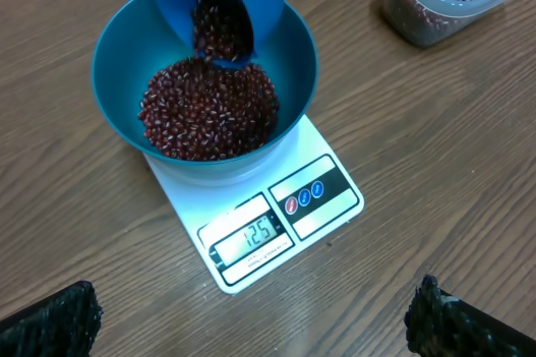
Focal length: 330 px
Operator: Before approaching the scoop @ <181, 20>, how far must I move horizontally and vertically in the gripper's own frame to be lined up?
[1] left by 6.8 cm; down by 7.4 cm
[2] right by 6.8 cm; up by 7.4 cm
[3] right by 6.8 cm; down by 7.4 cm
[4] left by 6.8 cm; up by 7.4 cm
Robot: 4
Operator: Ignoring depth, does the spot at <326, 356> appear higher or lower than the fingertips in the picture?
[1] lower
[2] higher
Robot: 1
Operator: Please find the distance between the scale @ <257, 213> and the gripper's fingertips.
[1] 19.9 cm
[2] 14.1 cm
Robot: 1
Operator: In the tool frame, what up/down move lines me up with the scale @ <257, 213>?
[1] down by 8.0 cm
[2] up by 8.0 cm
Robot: 1
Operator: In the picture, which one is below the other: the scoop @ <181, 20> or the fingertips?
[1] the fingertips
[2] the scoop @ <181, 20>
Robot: 1
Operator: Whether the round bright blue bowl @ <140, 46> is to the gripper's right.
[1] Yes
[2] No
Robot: 2
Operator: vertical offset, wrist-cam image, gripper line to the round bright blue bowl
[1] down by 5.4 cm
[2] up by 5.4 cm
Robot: 2
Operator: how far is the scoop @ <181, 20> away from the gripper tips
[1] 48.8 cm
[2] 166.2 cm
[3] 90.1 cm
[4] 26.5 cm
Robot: 4
